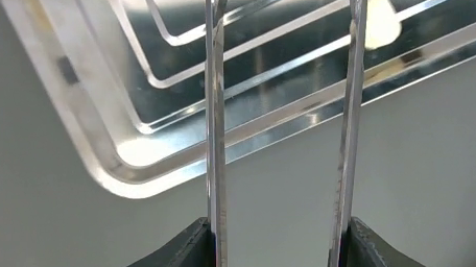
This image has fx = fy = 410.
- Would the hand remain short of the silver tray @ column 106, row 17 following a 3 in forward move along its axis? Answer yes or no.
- Yes
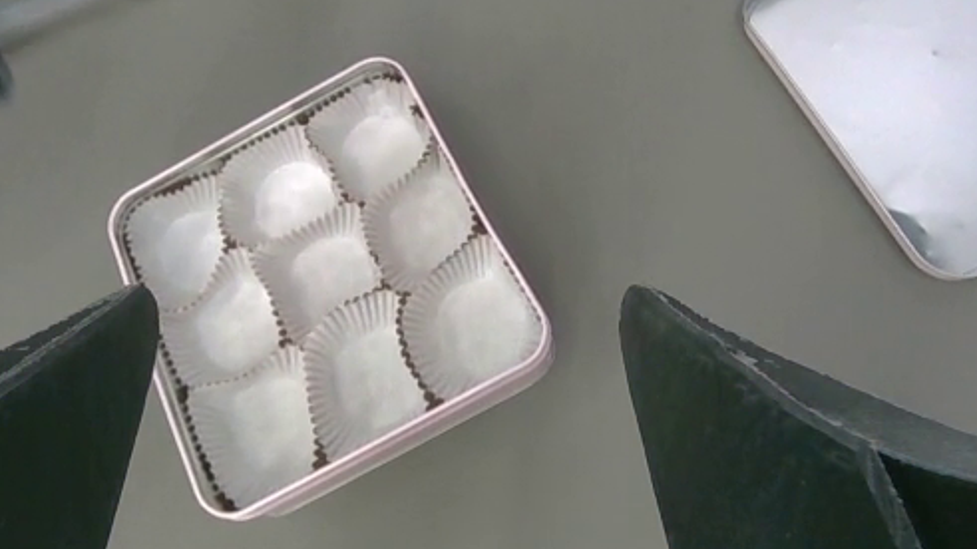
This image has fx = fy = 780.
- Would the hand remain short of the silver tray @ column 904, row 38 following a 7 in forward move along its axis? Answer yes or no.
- Yes
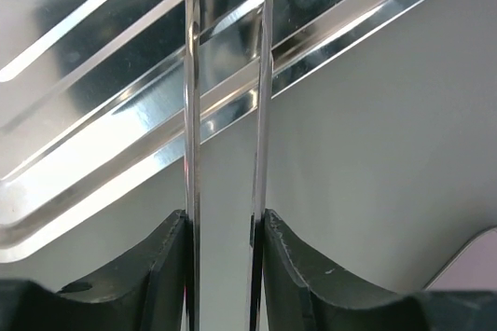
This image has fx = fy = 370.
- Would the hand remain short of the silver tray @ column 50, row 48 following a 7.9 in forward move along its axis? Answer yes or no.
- No
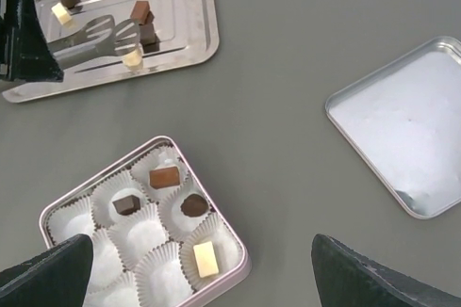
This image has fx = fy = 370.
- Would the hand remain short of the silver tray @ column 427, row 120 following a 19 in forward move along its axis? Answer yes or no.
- No
